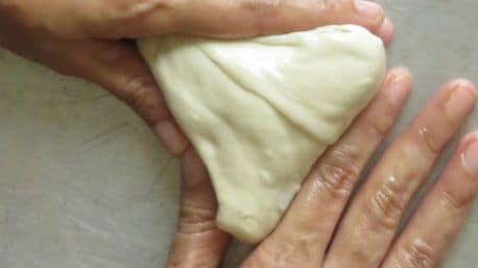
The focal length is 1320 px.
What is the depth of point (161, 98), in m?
0.505
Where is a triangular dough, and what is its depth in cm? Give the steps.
Pixel: (264, 110)
Edges: (199, 151), (379, 39)
Apparent span = √((379 − 199)² + (151 − 39)²) = 212 px
Physical span ≈ 7.8 cm
Distance from the camera = focal length × physical span ÷ apparent span = 1320 × 7.8 ÷ 212 = 48.6 cm
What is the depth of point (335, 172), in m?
0.501
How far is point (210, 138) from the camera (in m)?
0.491
